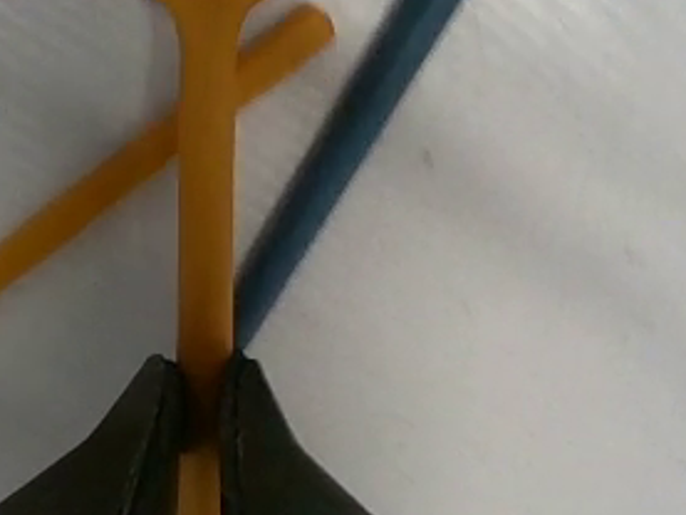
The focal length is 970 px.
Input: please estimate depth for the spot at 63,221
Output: About 14.8 cm.
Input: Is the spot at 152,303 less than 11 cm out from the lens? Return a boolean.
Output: False
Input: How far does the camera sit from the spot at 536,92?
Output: About 15.6 cm.
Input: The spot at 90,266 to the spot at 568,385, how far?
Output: About 8.6 cm.
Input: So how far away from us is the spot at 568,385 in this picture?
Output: About 17.5 cm.
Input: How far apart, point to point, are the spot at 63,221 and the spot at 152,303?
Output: About 2.1 cm.
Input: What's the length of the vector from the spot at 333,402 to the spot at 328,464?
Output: About 1.2 cm.
